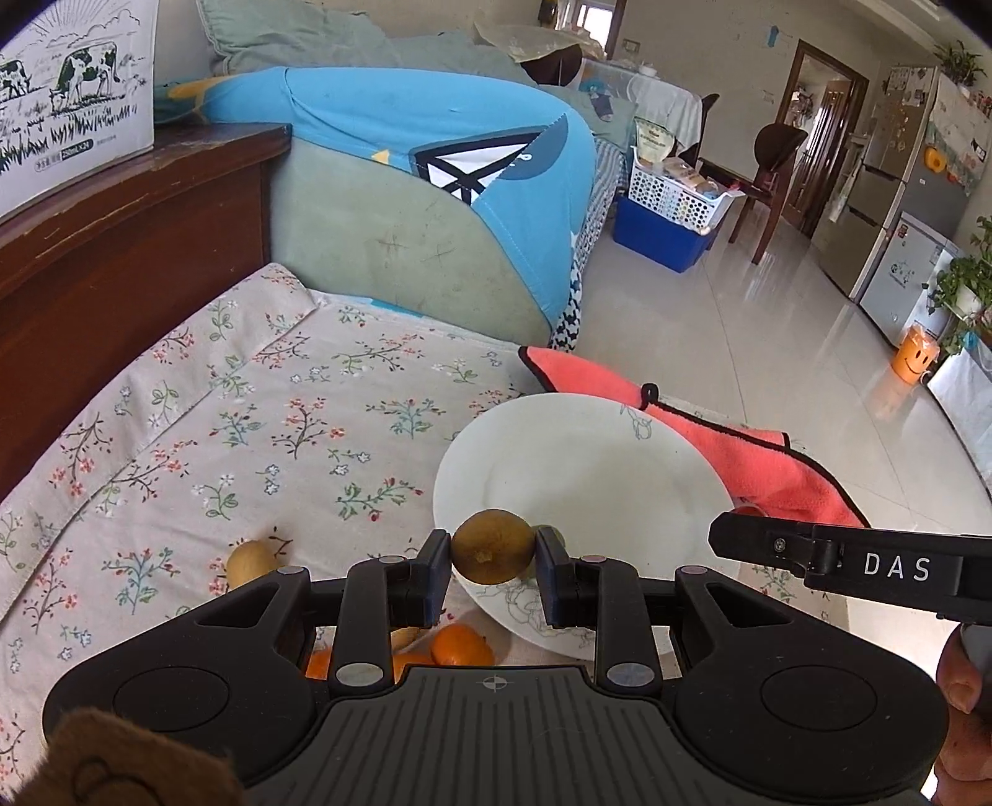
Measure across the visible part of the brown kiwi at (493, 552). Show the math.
Real size ≈ 2.5 cm
Edge pixels: (493, 509), (493, 584)
Apparent size = 584 - 509 = 75 px
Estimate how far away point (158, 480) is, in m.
0.25
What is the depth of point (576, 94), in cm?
148.2
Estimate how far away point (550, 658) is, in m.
0.22
